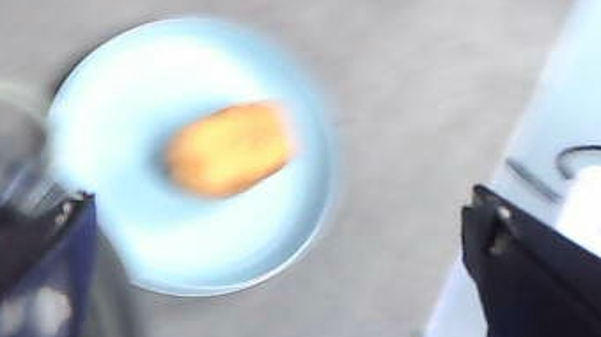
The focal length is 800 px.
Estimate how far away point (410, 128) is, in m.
0.626
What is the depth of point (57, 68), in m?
0.571
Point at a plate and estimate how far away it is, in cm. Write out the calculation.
Location: (167, 73)
Edges: (115, 37), (286, 266)
Span in the image = sqrt((286 - 115)^2 + (266 - 37)^2) = 286 px
Physical span ≈ 20.1 cm
Depth = focal length * physical span / span in the image = 800 * 20.1 / 286 = 56.2 cm
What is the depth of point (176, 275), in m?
0.518
